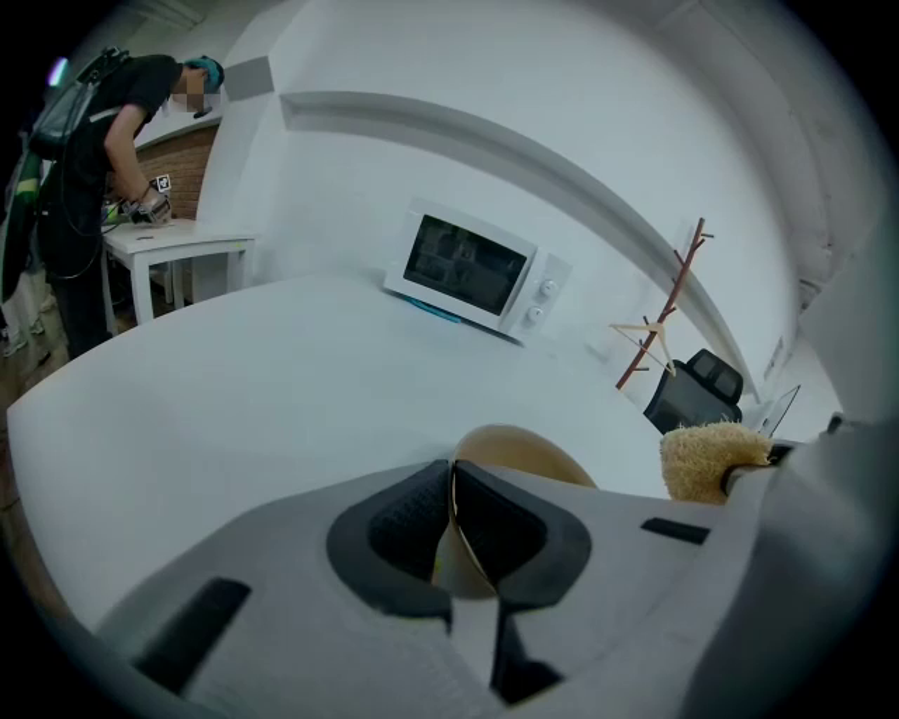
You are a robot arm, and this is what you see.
Give me the range from the camera to the microwave at (457, 263). about 48.2 cm
I'm wondering whether the microwave at (457, 263) is less wide than 10 cm. Write 1 for yes and 0 for no. 0
